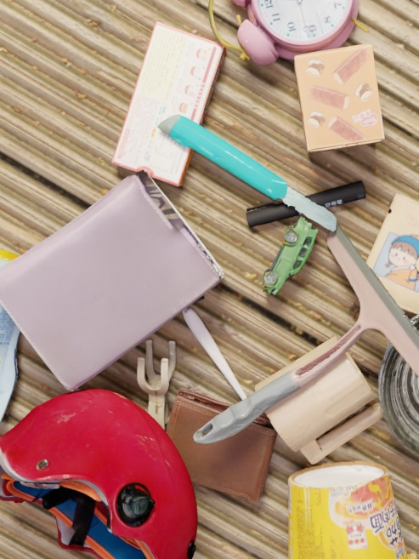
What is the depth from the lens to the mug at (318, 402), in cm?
84.6
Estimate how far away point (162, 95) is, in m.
0.816
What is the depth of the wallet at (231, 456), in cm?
86.3
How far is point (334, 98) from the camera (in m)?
0.757
